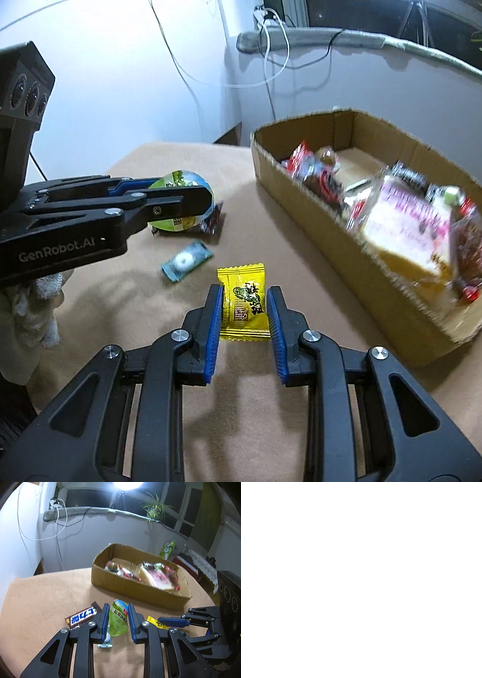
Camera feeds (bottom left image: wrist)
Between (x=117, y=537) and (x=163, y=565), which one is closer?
(x=163, y=565)

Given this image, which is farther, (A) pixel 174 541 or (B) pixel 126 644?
(A) pixel 174 541

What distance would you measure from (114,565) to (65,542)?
1.554ft

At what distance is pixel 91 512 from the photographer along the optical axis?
440 millimetres

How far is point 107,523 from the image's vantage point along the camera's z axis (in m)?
0.54

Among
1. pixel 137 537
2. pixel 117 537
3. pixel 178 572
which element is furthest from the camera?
pixel 137 537

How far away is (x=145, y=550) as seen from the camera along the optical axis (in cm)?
81.9

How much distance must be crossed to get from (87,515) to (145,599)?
22.79 inches

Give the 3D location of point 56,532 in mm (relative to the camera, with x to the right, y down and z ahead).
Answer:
(-403, -318, 432)

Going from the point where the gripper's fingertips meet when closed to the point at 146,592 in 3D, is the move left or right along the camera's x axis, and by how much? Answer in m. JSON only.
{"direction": "right", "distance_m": 0.058}

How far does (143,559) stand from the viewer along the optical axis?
317 mm

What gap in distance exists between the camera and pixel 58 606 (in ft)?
0.53

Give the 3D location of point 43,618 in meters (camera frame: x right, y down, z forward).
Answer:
(-0.154, 0.074, 0.130)

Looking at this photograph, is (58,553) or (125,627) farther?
(58,553)

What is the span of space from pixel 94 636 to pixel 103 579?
14.5 cm

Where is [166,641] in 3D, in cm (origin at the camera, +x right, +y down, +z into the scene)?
(4.1, 5.1, 6.0)

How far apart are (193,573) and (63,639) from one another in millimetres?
981

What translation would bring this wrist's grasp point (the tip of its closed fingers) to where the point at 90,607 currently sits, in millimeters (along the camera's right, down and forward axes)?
(-54, 13, 35)

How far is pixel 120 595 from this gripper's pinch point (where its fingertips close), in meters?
0.09

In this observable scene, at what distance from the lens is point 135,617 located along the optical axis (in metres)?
0.09

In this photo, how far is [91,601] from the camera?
194mm

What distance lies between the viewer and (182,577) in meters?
0.25

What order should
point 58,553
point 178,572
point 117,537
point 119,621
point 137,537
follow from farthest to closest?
point 137,537
point 117,537
point 58,553
point 178,572
point 119,621

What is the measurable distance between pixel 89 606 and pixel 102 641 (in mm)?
128

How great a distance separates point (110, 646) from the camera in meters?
0.13

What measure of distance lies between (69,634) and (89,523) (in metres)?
0.62

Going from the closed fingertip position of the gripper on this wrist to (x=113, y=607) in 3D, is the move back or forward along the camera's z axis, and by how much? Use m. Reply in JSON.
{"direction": "back", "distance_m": 0.025}
